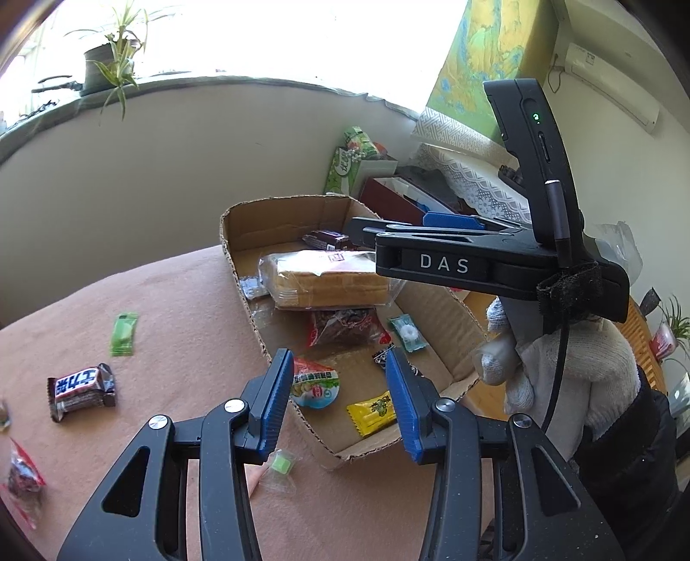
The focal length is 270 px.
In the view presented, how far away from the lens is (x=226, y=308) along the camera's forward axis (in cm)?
24.1

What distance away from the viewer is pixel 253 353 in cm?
21.7

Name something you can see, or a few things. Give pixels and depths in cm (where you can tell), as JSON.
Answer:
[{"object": "small chocolate bar", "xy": [82, 389]}, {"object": "green candy", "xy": [123, 332], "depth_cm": 18.0}, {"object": "yellow candy", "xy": [372, 412], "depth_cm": 19.3}, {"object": "red packet", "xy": [22, 479]}, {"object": "jelly cup", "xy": [314, 382], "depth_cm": 18.5}, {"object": "tiny green sweet", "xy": [280, 466], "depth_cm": 14.8}]

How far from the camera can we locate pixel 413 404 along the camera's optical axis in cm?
7.8

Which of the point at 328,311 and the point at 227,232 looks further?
the point at 227,232

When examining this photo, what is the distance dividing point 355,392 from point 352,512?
0.332ft

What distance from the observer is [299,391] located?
0.18m

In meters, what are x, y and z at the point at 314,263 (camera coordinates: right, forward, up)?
(-0.020, 0.203, 0.018)

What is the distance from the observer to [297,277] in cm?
19.3

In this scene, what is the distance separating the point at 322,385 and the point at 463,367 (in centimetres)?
13.9

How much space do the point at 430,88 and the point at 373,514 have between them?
113.4cm

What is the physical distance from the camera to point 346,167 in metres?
0.76

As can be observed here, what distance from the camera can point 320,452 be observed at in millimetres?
138

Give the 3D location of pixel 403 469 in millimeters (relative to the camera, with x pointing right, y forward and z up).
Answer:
(51, 172, -147)

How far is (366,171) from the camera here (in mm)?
762

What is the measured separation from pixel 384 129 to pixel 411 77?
243mm

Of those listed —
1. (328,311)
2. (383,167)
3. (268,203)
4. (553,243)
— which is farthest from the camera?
(383,167)
